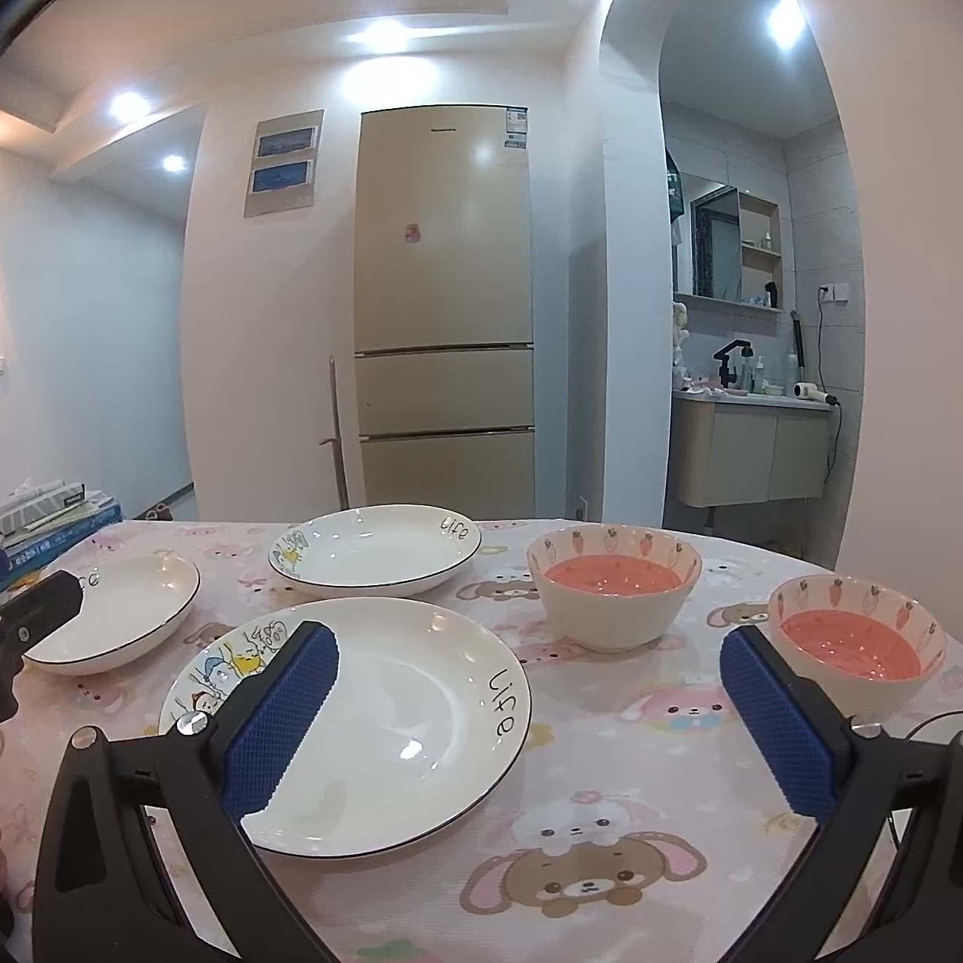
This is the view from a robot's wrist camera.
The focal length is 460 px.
Prompt: width of the white bowl @ column 607, row 623 (centimeters)? A rough figure will do.
Response: about 10 cm

Prompt: I need to know which of the white plate @ column 418, row 727 and the white bowl @ column 607, row 623 is farther from the camera.
Response: the white bowl

Prompt: how far away is the bathroom vanity from the camera in this shot
[centimeters] A rough figure will do.
Response: about 154 cm

